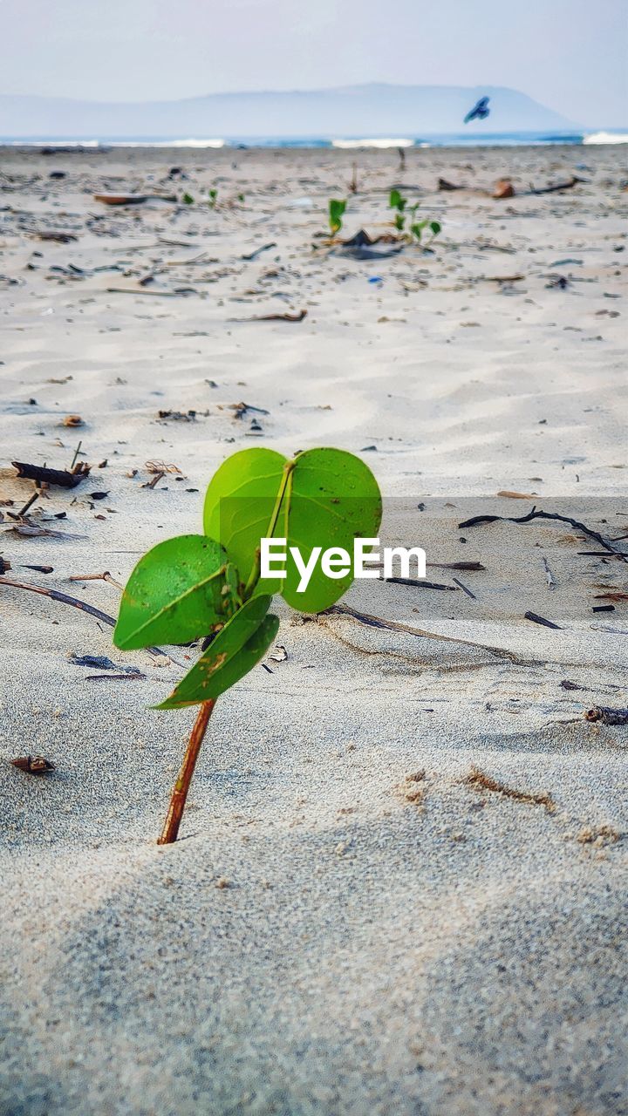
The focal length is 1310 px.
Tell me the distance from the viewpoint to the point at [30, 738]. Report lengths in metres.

Roughly 0.637 m.

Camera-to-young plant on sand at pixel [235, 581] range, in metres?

Roughly 0.490 m.

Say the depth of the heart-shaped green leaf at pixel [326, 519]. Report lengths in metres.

Roughly 0.488 m.

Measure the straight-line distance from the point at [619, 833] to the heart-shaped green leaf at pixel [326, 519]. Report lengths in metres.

Roughly 0.196 m.

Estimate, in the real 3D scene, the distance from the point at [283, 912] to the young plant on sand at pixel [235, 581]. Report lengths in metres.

Roughly 0.131 m.

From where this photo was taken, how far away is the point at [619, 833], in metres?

Roughly 0.559 m.

